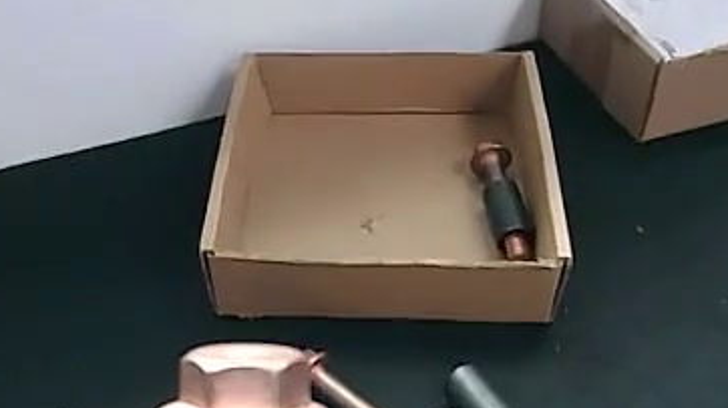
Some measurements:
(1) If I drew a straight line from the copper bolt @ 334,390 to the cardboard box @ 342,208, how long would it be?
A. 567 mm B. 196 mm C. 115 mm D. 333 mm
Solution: C.
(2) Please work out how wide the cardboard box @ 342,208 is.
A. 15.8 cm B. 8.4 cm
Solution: A.
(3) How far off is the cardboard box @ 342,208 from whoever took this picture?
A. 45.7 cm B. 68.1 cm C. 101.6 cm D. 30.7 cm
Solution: A.
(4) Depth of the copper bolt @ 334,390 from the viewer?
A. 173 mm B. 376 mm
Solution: B.
